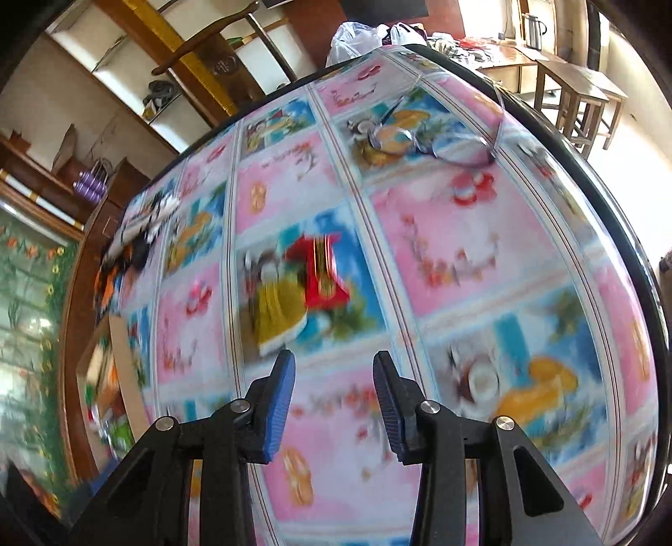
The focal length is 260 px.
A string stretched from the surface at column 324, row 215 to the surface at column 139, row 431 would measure 32.6 cm.
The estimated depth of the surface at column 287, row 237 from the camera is 24.4 cm.
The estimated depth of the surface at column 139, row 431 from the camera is 20.6 cm.
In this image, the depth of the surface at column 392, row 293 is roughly 18.9 cm.
